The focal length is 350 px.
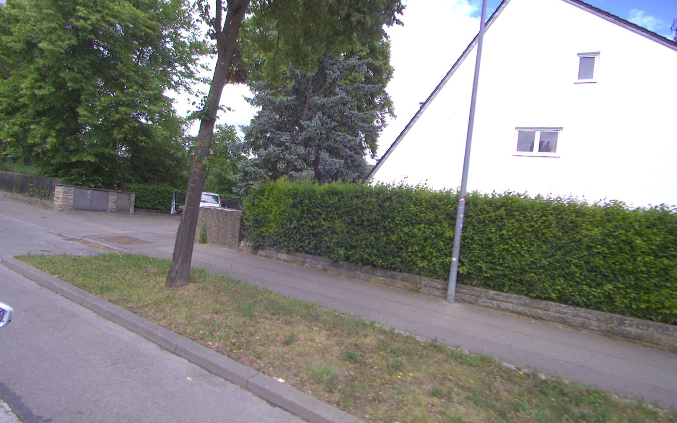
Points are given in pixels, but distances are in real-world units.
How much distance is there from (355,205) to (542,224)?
148 inches

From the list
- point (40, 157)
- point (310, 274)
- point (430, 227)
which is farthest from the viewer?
point (40, 157)

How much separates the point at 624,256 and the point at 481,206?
2321 mm

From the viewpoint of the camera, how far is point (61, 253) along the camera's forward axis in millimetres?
7229

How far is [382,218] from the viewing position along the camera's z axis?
7.74m

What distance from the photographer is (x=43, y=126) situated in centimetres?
1644

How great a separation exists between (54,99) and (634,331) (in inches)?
863

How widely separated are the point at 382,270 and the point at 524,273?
278 centimetres

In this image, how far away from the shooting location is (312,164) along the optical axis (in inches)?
743

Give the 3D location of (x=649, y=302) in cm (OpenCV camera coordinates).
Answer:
(475, 121, 535)

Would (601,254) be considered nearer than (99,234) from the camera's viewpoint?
Yes

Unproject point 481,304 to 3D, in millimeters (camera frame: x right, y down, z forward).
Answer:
(2671, 1527, 6578)

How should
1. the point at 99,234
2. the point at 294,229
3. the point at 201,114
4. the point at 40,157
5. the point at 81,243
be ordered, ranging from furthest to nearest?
the point at 40,157 > the point at 99,234 > the point at 81,243 > the point at 294,229 > the point at 201,114

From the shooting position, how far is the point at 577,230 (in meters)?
5.90

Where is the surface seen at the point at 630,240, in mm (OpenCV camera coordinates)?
(4609, 302, 5514)

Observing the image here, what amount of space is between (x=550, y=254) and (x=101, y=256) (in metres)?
8.84

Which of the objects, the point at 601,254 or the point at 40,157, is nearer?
the point at 601,254

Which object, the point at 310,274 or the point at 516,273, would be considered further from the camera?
the point at 310,274

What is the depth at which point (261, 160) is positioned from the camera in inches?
648

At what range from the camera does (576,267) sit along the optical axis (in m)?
5.84

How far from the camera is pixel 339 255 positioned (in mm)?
8268

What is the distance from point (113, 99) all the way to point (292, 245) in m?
13.8

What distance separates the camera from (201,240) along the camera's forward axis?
35.2 ft
